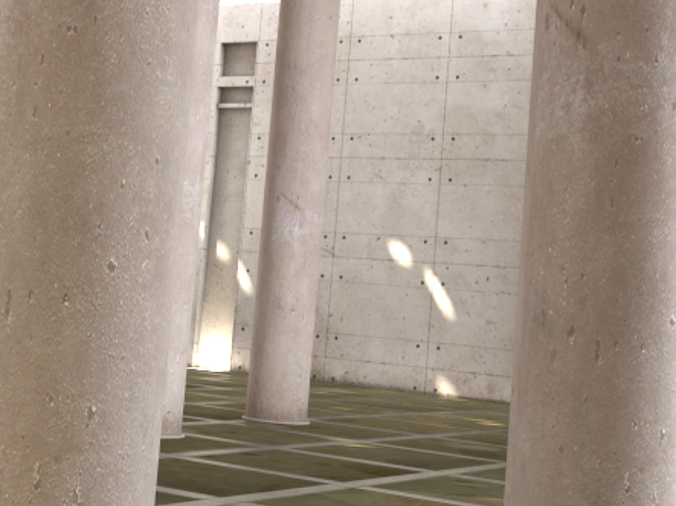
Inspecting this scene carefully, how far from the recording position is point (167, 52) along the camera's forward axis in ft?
15.2

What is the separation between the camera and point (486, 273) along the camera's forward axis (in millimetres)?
27014

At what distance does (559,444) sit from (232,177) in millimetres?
24671

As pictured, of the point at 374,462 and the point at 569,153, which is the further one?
the point at 374,462

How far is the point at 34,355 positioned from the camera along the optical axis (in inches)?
174

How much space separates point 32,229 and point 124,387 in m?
0.62

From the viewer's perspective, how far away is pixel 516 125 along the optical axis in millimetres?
26952

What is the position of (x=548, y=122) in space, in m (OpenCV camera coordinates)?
(0.95, -0.60, 6.22)

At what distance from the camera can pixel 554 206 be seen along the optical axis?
20.2 ft

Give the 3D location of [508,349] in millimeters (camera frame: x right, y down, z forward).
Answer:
(3283, 1857, 26673)

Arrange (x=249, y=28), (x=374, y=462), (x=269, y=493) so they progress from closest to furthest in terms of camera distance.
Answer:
1. (x=269, y=493)
2. (x=374, y=462)
3. (x=249, y=28)

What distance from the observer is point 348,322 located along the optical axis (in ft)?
93.2

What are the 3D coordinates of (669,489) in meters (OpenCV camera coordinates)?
(1.42, 1.02, 6.05)

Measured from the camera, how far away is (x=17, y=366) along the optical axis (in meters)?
4.42

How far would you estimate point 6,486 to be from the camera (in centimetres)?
440

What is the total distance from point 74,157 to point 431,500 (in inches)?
286

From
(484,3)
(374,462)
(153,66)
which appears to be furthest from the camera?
(484,3)

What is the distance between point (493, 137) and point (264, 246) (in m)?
10.7

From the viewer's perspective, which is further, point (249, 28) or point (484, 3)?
point (249, 28)

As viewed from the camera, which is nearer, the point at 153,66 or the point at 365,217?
the point at 153,66

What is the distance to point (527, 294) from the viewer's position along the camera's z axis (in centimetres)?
626

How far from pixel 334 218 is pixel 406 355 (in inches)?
131

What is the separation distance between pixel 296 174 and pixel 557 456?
1162 cm
